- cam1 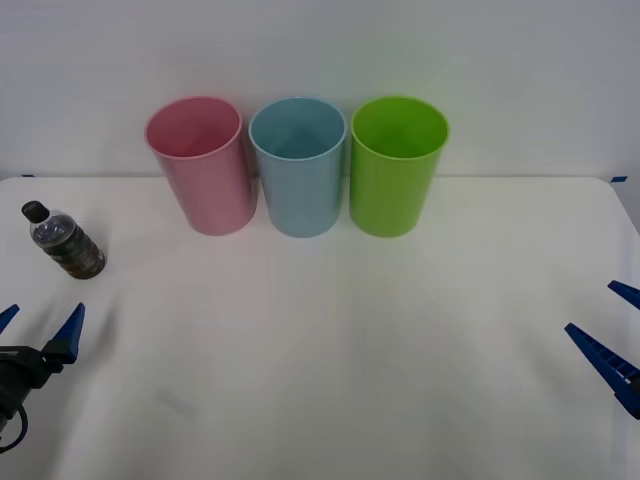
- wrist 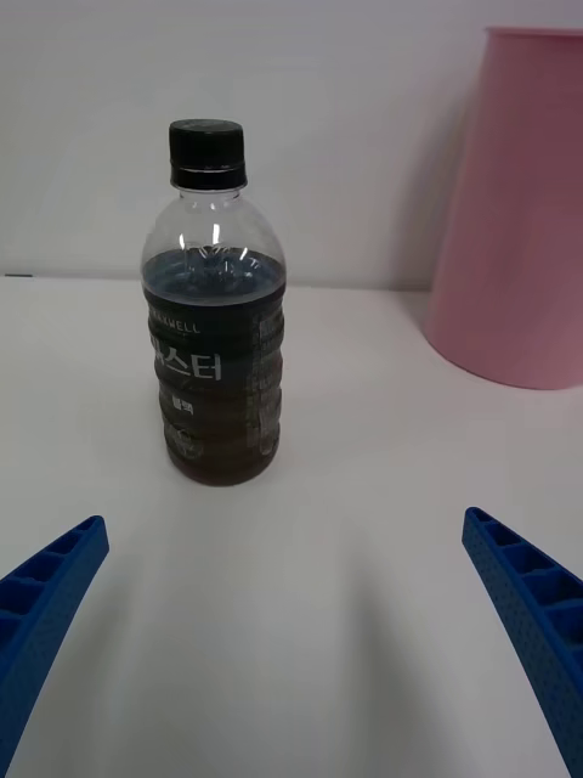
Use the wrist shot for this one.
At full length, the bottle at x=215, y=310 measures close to 184mm.
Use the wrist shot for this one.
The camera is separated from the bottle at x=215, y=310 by 205mm.
